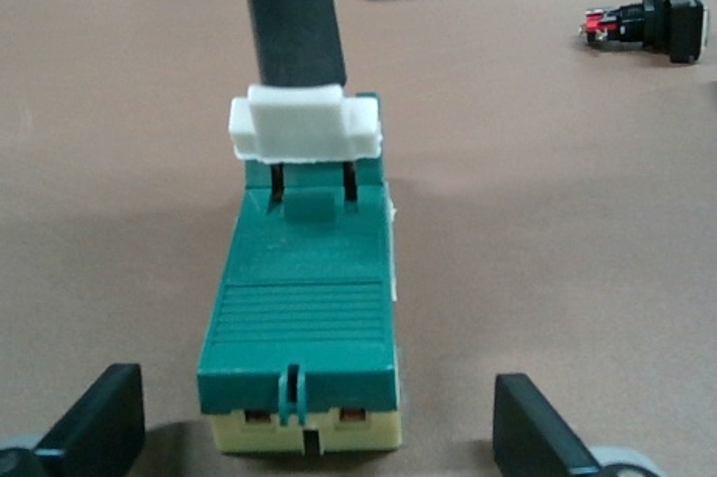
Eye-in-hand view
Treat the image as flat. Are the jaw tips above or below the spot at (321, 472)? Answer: In the image, the jaw tips are above the spot at (321, 472).
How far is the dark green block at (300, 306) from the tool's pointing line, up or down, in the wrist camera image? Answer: 0.033 m up relative to the gripper axis.
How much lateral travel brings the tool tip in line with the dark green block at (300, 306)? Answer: Best guess: 0.003 m left.
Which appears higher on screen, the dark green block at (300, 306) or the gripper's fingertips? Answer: The dark green block at (300, 306) is higher in the shot.
